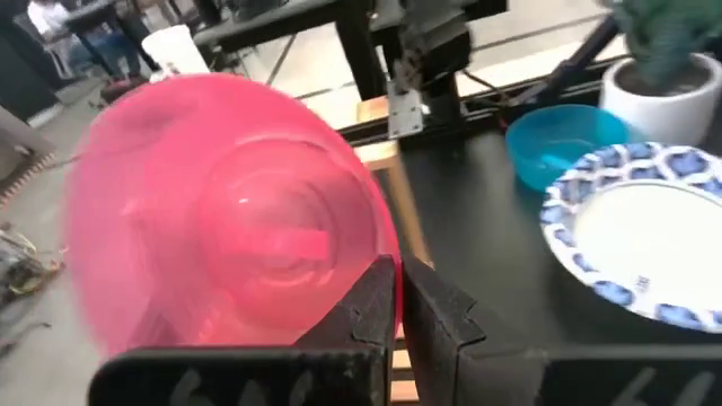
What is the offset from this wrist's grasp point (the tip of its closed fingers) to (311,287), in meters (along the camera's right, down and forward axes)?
(-0.031, 0.012, 0.034)

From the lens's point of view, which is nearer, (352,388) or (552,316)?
(352,388)

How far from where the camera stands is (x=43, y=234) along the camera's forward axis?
8.371ft

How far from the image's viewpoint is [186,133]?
0.435ft

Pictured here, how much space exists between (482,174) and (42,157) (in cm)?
458.8

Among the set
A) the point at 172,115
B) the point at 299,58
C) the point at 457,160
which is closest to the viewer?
the point at 172,115

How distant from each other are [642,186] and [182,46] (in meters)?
3.675

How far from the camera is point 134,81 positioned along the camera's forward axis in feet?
10.725

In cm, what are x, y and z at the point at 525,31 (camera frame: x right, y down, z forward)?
(111.8, -122.3, 251.8)

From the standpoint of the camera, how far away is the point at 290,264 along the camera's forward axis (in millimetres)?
144

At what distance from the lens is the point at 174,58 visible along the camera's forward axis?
10.547 feet

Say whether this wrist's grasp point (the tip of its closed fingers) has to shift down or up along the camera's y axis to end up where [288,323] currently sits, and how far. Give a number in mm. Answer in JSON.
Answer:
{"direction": "down", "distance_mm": 27}

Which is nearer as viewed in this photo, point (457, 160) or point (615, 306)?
point (615, 306)

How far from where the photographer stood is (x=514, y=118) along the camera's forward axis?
51.3 centimetres

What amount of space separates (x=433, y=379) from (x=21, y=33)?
19.298 feet

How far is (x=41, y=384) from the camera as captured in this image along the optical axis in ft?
5.165

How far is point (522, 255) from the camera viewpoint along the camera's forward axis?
0.362 meters

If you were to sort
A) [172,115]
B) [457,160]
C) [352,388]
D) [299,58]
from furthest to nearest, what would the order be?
1. [299,58]
2. [457,160]
3. [172,115]
4. [352,388]

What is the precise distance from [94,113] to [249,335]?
5221 mm

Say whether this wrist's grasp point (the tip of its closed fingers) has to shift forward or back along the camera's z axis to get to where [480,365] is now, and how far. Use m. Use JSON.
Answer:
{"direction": "back", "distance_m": 0.059}

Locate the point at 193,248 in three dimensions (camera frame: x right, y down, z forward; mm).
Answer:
(-69, 17, 148)

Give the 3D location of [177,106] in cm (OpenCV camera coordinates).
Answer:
(-6.5, -3.5, 12.6)

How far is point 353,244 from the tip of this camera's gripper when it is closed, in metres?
0.031

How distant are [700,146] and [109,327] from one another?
0.535 m

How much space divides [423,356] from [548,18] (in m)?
3.096

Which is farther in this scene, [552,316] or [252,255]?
[552,316]

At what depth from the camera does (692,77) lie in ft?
1.223
